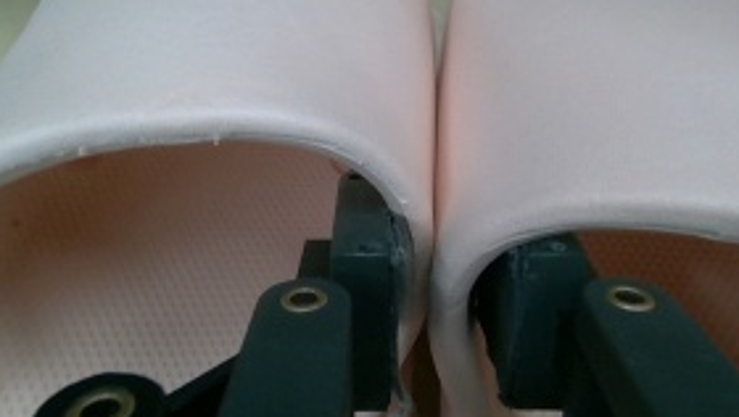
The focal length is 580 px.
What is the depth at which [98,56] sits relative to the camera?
3.36 inches

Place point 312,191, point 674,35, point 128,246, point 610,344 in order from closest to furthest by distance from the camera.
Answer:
1. point 610,344
2. point 674,35
3. point 128,246
4. point 312,191

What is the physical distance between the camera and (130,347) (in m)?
0.130

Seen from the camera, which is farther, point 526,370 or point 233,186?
point 233,186

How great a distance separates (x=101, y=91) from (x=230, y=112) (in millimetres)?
20

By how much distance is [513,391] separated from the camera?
3.12 inches

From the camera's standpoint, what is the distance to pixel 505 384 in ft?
0.261

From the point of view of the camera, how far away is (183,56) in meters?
0.081

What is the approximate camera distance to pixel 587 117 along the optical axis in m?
0.080

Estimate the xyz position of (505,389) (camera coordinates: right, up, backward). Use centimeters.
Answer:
(1.9, -2.5, -8.0)

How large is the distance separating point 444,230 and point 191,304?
7.8 centimetres

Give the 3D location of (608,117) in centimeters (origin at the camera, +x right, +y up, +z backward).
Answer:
(3.4, 1.3, -7.9)

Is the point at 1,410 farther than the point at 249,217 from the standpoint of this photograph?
No

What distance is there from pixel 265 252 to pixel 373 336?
0.078 metres

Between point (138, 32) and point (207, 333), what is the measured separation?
0.076 meters

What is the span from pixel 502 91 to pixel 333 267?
40mm

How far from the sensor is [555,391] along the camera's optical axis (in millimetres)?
79

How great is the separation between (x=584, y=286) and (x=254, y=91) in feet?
0.166

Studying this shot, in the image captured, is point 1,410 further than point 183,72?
Yes

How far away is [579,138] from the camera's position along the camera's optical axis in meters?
0.078

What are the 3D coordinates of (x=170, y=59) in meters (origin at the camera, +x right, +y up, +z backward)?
(-0.028, 0.021, -0.081)

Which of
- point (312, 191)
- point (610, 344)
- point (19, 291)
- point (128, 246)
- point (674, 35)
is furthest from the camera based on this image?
point (312, 191)

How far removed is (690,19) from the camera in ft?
0.292
